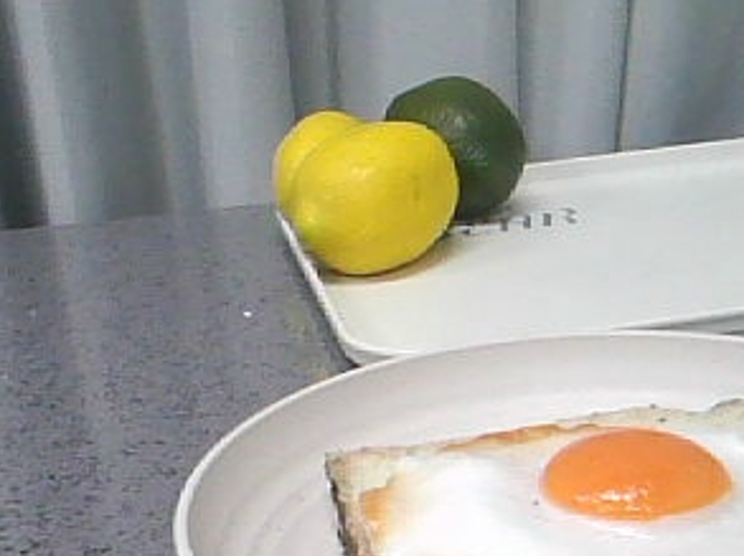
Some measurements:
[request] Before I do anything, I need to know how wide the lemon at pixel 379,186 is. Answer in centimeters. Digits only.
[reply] 7.5
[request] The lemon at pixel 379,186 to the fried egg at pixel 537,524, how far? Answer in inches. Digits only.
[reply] 10.8
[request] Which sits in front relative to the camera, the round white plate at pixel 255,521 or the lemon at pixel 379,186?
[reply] round white plate
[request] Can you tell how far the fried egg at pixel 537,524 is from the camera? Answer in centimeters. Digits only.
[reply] 27.1
